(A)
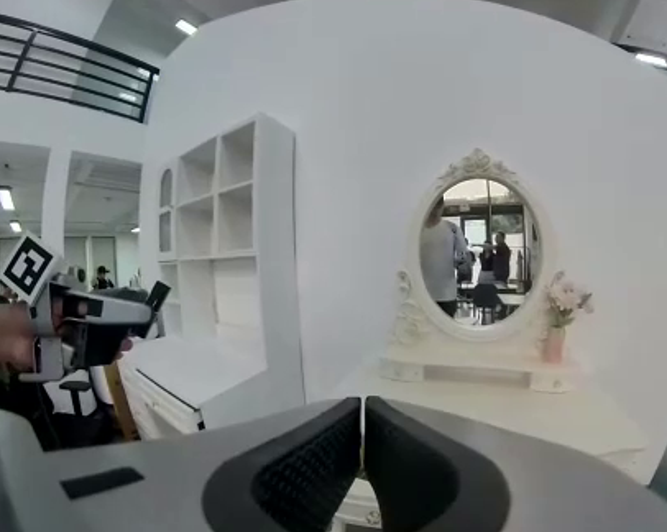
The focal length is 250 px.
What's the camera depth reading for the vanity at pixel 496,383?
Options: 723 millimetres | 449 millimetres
723 millimetres
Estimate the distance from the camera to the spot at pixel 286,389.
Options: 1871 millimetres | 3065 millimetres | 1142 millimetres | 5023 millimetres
1142 millimetres
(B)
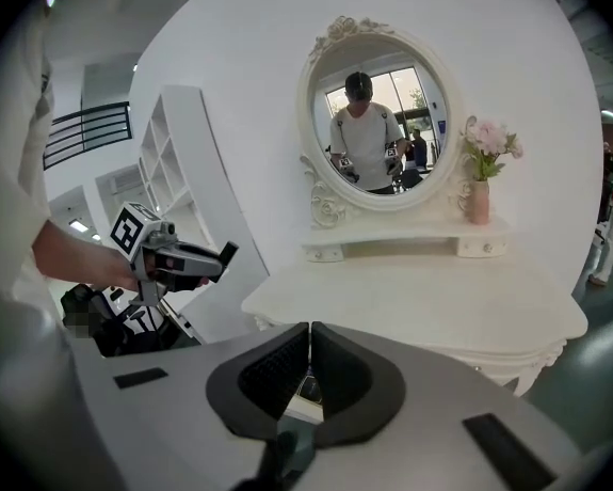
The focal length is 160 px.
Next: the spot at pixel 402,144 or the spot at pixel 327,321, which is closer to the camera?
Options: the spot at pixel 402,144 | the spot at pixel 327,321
the spot at pixel 327,321
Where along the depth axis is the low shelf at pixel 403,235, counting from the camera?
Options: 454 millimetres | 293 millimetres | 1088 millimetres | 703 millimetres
454 millimetres
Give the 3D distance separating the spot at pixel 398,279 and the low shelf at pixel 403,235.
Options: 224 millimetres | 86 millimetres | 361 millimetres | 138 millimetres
138 millimetres
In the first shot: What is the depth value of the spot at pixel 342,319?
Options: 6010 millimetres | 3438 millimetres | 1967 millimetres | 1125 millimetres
1125 millimetres
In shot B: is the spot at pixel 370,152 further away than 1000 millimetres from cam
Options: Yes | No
No
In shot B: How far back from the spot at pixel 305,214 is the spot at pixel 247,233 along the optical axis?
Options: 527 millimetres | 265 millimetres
265 millimetres
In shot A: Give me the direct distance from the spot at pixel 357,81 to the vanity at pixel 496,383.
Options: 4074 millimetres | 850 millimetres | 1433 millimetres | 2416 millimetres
1433 millimetres
